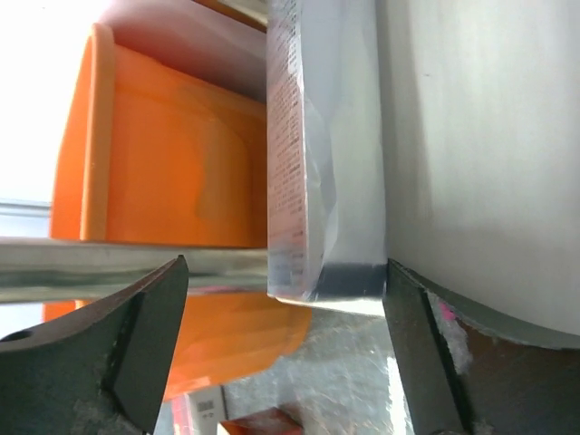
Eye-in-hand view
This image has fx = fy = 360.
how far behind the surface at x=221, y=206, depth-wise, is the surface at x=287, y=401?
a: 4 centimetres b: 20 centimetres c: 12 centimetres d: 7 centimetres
d
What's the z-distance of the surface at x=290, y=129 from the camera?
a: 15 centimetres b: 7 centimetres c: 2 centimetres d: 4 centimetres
a
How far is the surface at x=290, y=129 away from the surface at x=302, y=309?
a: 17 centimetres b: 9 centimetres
a
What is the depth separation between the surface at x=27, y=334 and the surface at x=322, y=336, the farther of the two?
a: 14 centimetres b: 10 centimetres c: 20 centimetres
c
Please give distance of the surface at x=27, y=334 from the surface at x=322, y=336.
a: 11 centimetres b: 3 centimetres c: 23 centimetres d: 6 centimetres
c
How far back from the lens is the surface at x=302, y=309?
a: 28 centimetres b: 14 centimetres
a
